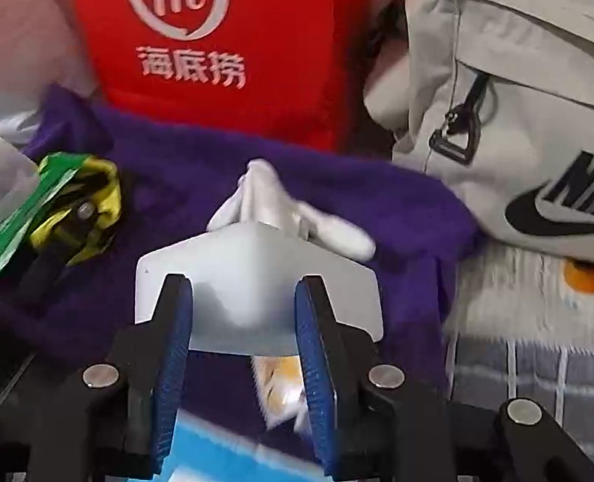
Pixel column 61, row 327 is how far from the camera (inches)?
11
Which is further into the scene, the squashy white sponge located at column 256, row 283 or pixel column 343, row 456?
squashy white sponge located at column 256, row 283
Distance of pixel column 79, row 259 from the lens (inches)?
12
